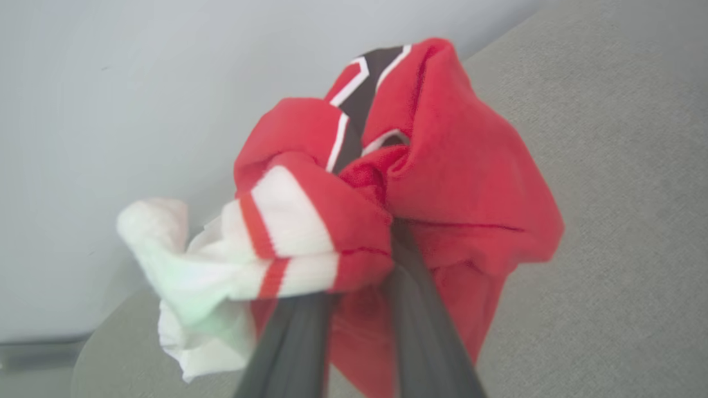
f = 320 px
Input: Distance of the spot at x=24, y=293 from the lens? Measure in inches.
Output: 20.8 inches.
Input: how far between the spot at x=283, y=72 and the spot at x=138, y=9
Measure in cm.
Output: 18.7 centimeters.
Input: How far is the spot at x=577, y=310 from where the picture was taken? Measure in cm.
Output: 27.4 centimeters.
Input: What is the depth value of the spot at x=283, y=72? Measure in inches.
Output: 18.0 inches.
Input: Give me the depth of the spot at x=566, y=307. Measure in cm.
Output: 27.7 centimeters.
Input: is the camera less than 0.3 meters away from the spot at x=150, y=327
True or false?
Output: False.
